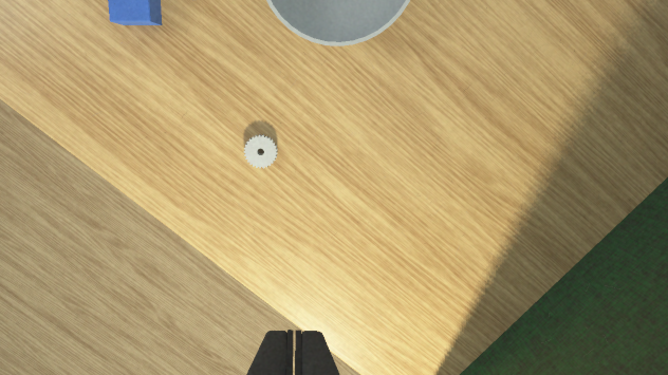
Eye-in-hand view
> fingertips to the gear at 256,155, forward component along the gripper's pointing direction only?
Roughly 0.281 meters
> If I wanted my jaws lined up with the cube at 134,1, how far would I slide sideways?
0.130 meters left
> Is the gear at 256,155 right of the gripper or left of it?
Left
